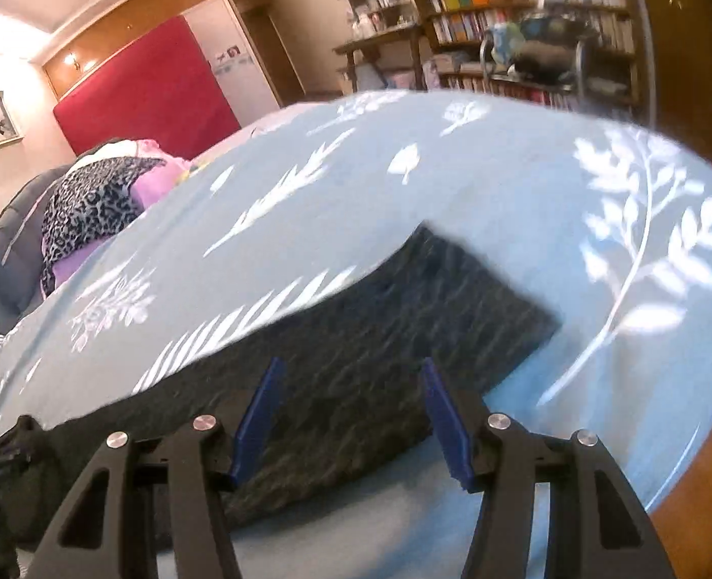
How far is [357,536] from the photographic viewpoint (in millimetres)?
118

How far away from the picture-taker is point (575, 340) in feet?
0.424

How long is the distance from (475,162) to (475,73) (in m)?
2.011

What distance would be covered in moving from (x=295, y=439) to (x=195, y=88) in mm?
3475

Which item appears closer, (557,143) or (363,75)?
(557,143)

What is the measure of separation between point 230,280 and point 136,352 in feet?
0.472

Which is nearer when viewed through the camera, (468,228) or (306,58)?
(468,228)

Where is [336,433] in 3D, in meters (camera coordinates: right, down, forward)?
(-0.010, 0.073, 0.148)

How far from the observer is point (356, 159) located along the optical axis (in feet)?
1.329

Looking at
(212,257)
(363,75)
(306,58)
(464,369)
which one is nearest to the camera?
(464,369)

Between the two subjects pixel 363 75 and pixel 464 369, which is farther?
pixel 363 75

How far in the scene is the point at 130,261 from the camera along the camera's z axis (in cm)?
50.0

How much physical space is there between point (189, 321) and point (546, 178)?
361mm

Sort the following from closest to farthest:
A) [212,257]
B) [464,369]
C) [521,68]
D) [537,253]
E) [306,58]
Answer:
[464,369], [537,253], [212,257], [521,68], [306,58]

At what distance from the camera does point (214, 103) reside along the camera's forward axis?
101.77 inches

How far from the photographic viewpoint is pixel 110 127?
215.1 cm

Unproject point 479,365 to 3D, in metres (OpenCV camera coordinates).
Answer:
(0.062, 0.039, 0.146)

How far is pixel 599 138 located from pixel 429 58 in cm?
236.0

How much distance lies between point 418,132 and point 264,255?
0.910 feet

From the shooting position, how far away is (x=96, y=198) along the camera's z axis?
80.5 centimetres

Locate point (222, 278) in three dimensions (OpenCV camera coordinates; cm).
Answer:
(-14.5, -1.2, 31.8)

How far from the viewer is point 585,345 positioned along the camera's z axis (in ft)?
0.407

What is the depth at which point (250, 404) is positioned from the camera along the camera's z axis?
86 mm
